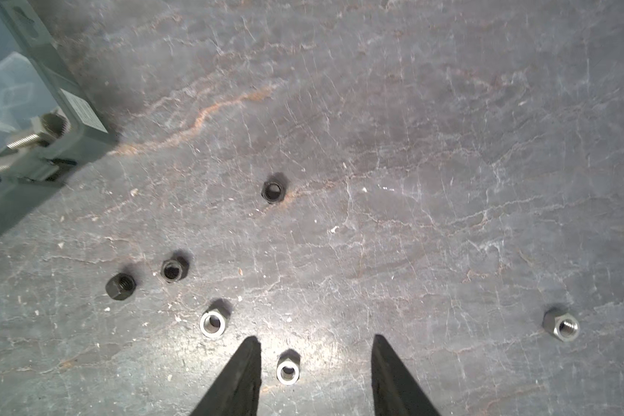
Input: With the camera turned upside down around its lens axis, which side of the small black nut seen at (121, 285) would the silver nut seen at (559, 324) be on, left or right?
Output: left
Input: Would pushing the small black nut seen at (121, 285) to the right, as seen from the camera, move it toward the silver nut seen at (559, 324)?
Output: yes
